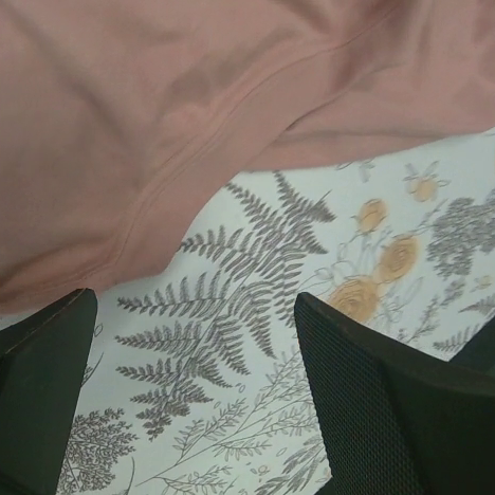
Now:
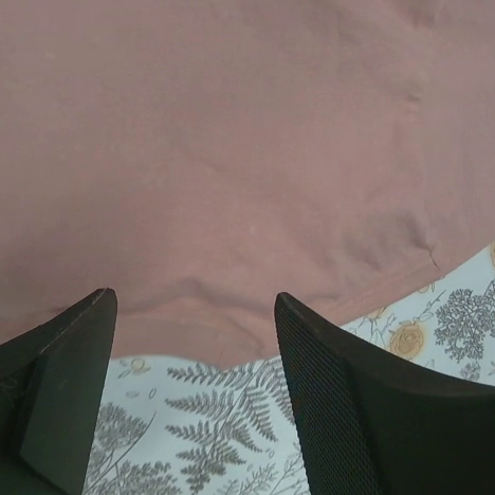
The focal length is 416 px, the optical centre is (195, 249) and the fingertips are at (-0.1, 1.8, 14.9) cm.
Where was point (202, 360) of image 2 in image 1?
[160, 282]
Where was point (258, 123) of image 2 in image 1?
out of view
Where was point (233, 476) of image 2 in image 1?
[197, 415]
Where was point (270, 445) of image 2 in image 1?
[241, 380]
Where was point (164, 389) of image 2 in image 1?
[113, 324]
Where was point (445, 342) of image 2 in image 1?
[436, 258]
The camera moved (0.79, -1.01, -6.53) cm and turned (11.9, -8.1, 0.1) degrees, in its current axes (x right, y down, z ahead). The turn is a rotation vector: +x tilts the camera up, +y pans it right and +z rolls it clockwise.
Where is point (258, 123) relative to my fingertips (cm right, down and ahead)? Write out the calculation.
In image 1: out of view, so can't triangulate
Estimated depth ≈ 24.1 cm
Right of the camera = (x - centre x) × depth / focal length = (258 - 195) × 24.1 / 416 = 3.6 cm
Down from the camera = (y - centre y) × depth / focal length = (123 - 249) × 24.1 / 416 = -7.3 cm
Offset = (right, down, depth) - fingertips = (3.6, -7.3, 24.1) - (-0.1, 1.8, 14.9) = (3.7, -9.1, 9.2) cm
If I closed now, would that point be between the fingertips? no
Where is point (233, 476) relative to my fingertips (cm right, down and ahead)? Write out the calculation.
In image 1: (197, 415)
Lens distortion: small
Corrected for the turn = (197, 415) rotated by (-11.9, 8.1, -0.1) degrees = (261, 529)
Disparity in y = 529 - 476 = 53 px
Pixels from centre = 529 - 249 = 280 px
Depth = (focal length × move down - pixels from centre × move ahead) / disparity = (416 × (-1.01) - 280 × (-6.53)) / 53 = (-420.16 - (-1828.4)) / 53 = 1408.24 / 53 = 26.6 cm
Right of the camera ≈ 2.4 cm
Down from the camera ≈ 14.7 cm
Offset = (right, down, depth) - fingertips = (2.4, 14.7, 26.6) - (-0.1, 1.8, 14.9) = (2.5, 12.9, 11.7) cm
If I closed now, would that point be between the fingertips? no
